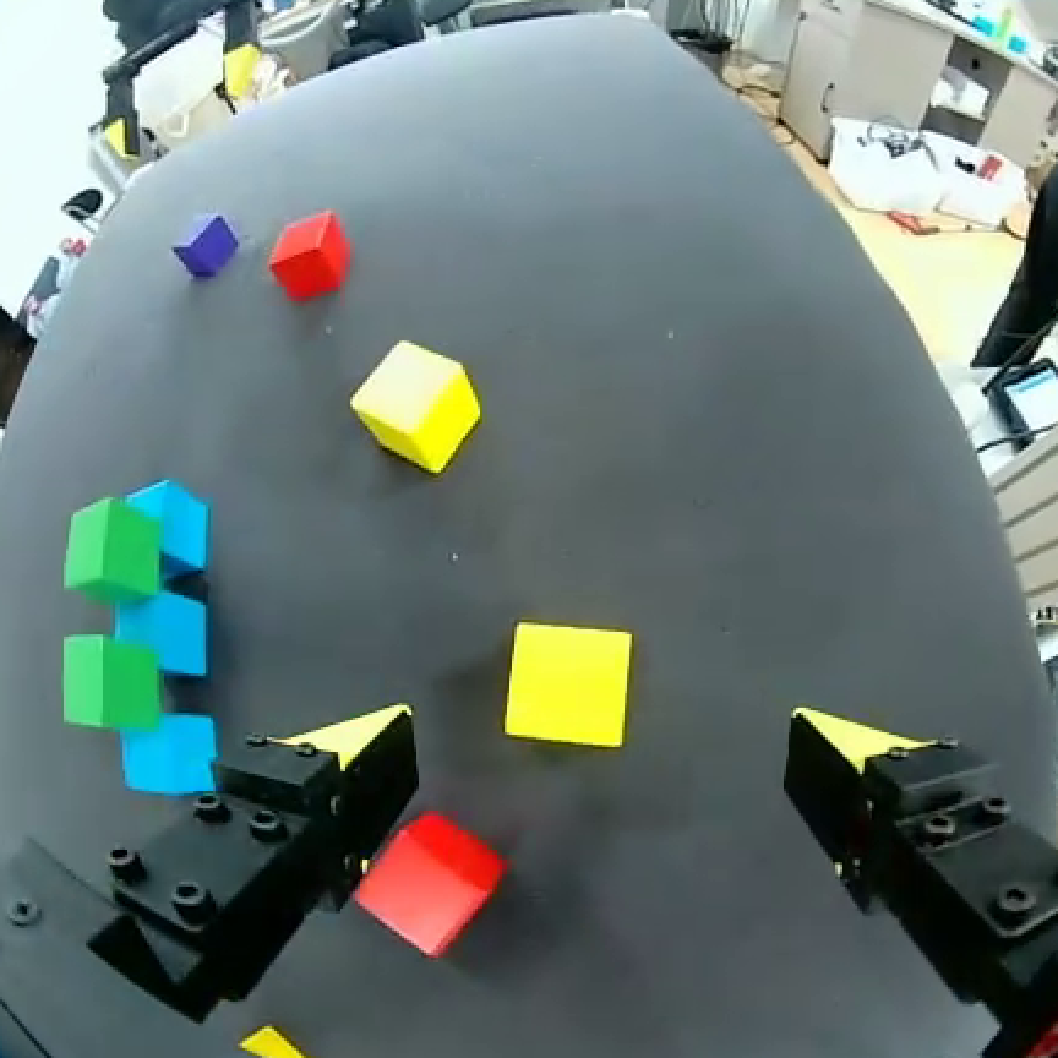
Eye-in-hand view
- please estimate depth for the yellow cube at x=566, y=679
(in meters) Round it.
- Around 0.13 meters.
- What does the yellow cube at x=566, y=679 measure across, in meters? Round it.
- Around 0.03 meters.
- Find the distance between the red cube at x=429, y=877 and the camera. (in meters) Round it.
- Around 0.11 meters.
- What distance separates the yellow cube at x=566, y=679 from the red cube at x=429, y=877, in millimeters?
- Around 70 millimeters.
